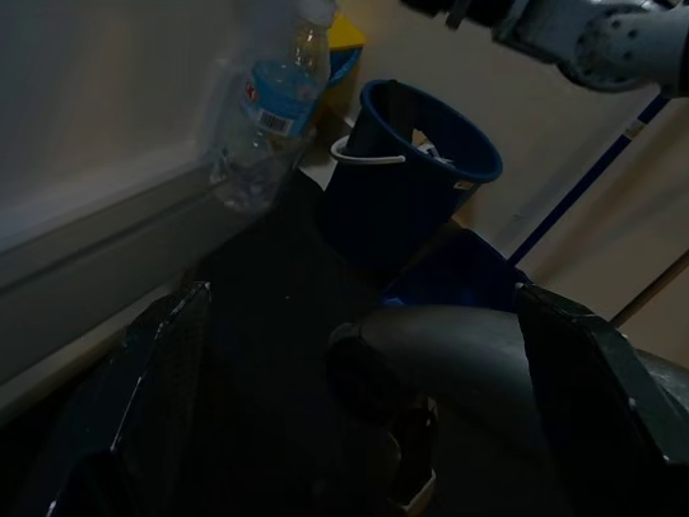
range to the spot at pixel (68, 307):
348 millimetres
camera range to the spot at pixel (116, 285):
384 millimetres
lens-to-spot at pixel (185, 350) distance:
91 millimetres
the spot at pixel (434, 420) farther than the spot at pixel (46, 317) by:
177 millimetres
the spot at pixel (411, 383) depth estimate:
432 millimetres
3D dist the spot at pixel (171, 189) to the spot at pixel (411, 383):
258 millimetres
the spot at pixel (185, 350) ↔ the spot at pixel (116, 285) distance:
326 millimetres
